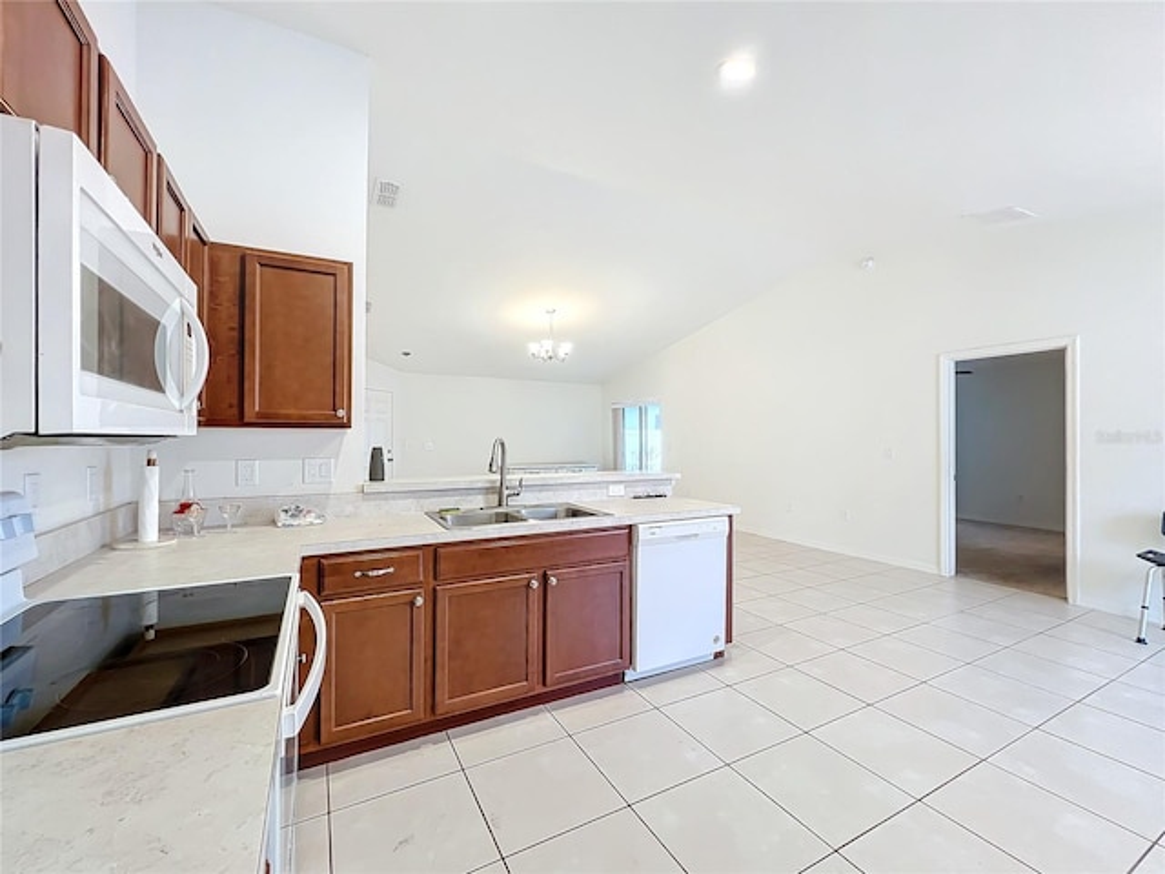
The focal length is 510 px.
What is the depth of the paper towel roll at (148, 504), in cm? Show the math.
Edge pixels: (151, 452), (150, 544)
Real span ≈ 34.3 cm
Span in pixels = sqrt((151 - 150)^2 + (544 - 452)^2) = 92 px
Distance = focal length * real span / span in pixels = 510 * 34.3 / 92 = 190.1 cm
